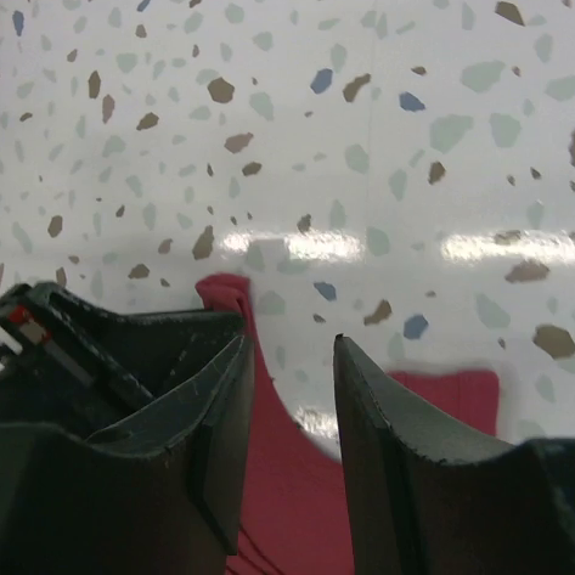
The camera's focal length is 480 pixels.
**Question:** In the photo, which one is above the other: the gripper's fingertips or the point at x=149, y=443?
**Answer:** The gripper's fingertips.

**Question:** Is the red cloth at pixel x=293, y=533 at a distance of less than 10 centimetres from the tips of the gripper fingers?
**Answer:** No.

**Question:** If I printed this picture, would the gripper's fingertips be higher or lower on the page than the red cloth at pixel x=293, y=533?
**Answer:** Higher.

